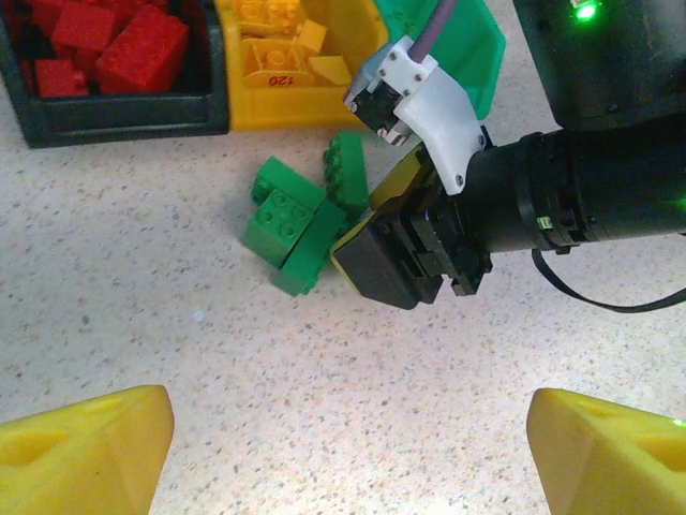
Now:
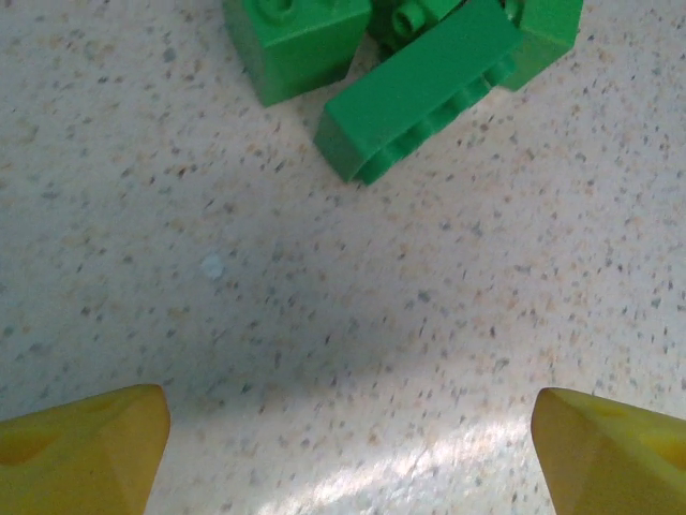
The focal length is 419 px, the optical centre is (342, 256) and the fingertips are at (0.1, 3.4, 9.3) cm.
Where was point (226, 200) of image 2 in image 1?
[206, 283]
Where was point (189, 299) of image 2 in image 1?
[187, 332]
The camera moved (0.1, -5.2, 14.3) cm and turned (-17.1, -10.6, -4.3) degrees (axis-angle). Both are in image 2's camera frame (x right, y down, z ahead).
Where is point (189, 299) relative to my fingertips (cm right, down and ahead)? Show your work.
In image 1: (187, 332)
Lens distortion: small
Corrected for the turn = (187, 332) rotated by (17.1, 10.6, 4.3) degrees = (271, 197)
Parallax in y = 197 - 299 = -102 px
Pixels from centre = 197 - 256 = -59 px
Depth = (focal length × move down - pixels from centre × move ahead) / parallax = (419 × (-5.2) - (-59) × 14.3) / (-102) = (-2178.8 - (-843.7)) / (-102) = -1335.1 / (-102) = 13.1 cm
Right of the camera = (x - centre x) × depth / focal length = (189 - 342) × 13.1 / 419 = -4.8 cm
Down from the camera = (y - centre y) × depth / focal length = (299 - 256) × 13.1 / 419 = 1.3 cm
From the fingertips = (right, down, depth) - fingertips = (-4.8, 1.3, 13.1) - (0.1, 3.4, 9.3) = (-4.9, -2.1, 3.8) cm
If I closed now, would that point be between the fingertips? no
